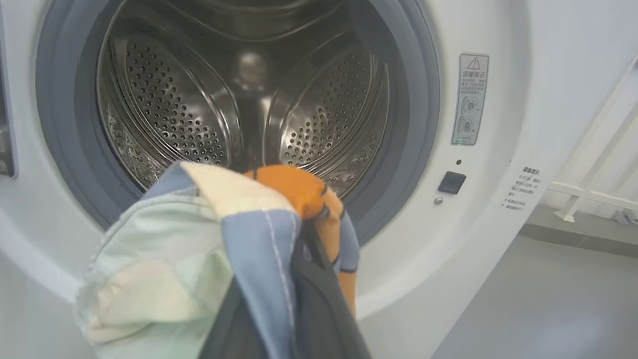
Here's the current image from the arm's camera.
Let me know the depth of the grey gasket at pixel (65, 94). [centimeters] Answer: 23.0 cm
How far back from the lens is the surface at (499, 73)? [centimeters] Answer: 28.5 cm
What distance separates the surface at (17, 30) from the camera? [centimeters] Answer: 20.2 cm
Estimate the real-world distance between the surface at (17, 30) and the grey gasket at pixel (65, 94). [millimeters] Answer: 52 mm
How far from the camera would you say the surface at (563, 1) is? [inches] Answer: 9.7 in
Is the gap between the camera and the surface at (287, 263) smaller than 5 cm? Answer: no
